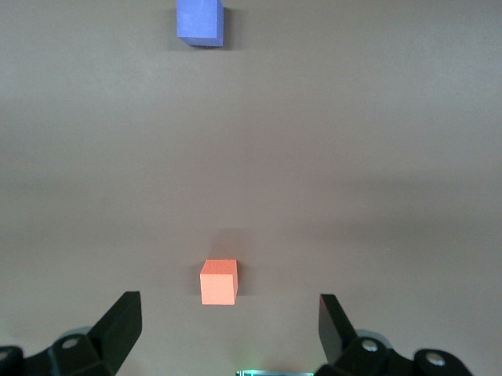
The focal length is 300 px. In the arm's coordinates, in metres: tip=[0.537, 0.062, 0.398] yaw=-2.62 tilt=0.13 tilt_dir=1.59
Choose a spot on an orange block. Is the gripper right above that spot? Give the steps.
Orange block: pixel (219, 281)
Where the gripper would land: (258, 172)
Offset right in the picture ≈ -0.071 m
Offset up in the picture ≈ -0.193 m
Picture right, in the arm's axes = (cos(yaw), sin(yaw)) = (cos(-2.62), sin(-2.62)) = (-0.867, -0.498)
Picture up, in the arm's axes = (-sin(yaw), cos(yaw)) = (0.498, -0.867)
Move = offset right × picture right + offset up × picture up = -0.071 × (-0.867, -0.498) + (-0.193) × (0.498, -0.867) = (-0.035, 0.203) m
New position = tip + move = (0.537, 0.062) + (-0.035, 0.203) = (0.502, 0.265) m
Length of the move = √((-0.035)² + 0.203²) = 0.206 m
Lined up (within 0.02 m)? 0.206 ≥ 0.02, so no
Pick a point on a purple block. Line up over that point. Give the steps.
Purple block: pixel (200, 22)
Where the gripper would land: (258, 172)
Offset right in the picture ≈ -0.080 m
Offset up in the picture ≈ 0.234 m
Picture right, in the arm's axes = (cos(yaw), sin(yaw)) = (cos(-2.62), sin(-2.62)) = (-0.867, -0.498)
Picture up, in the arm's axes = (-sin(yaw), cos(yaw)) = (0.498, -0.867)
Move = offset right × picture right + offset up × picture up = -0.080 × (-0.867, -0.498) + 0.234 × (0.498, -0.867) = (0.186, -0.163) m
New position = tip + move = (0.537, 0.062) + (0.186, -0.163) = (0.723, -0.101) m
Length of the move = √(0.186² + (-0.163)²) = 0.247 m
Lined up before the move (within 0.02 m)? 0.247 ≥ 0.02, so no
